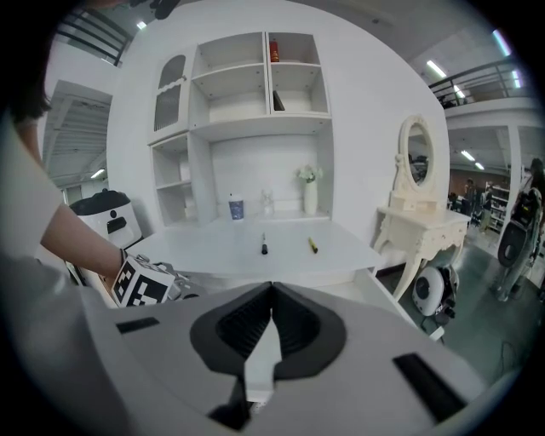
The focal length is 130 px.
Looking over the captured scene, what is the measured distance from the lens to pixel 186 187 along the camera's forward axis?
80.5cm

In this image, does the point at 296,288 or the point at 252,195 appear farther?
the point at 252,195

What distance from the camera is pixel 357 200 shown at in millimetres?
850

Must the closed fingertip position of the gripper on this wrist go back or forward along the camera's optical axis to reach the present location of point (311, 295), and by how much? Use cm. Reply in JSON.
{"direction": "back", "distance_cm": 2.5}

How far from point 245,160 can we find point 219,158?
0.594ft

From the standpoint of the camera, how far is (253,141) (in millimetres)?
733

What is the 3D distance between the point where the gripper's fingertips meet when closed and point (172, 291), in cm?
17.7

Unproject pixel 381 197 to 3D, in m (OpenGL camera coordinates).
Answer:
(0.846, 0.179, -0.842)

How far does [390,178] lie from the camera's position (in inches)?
31.35

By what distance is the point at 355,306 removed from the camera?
61mm

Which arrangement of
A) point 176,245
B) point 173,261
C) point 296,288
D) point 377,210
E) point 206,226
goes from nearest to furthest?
point 296,288 → point 173,261 → point 176,245 → point 206,226 → point 377,210

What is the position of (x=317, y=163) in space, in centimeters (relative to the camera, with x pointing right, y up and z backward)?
(27.3, 36.0, -76.8)

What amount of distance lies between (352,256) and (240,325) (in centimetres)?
36.7

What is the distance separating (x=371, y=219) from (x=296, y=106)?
99.6 centimetres

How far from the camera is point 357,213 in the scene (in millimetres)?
879

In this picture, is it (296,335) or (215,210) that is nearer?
(296,335)

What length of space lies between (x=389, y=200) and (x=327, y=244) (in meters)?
0.93

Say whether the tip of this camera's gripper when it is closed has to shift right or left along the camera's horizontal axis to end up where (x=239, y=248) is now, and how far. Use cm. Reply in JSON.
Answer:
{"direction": "left", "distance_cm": 11.2}

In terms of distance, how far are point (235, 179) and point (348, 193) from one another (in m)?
0.79

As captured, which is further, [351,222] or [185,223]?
[351,222]

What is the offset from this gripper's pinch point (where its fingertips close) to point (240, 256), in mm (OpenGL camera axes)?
(-96, -59, -261)

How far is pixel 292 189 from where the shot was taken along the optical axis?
2.713 ft

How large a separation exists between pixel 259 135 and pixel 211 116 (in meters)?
0.36

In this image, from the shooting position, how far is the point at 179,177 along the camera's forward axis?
767mm

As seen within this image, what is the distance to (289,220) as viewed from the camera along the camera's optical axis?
66.0 cm

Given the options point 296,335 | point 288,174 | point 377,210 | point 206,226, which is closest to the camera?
point 296,335

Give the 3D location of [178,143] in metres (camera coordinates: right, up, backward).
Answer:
(-0.552, 0.435, -0.565)
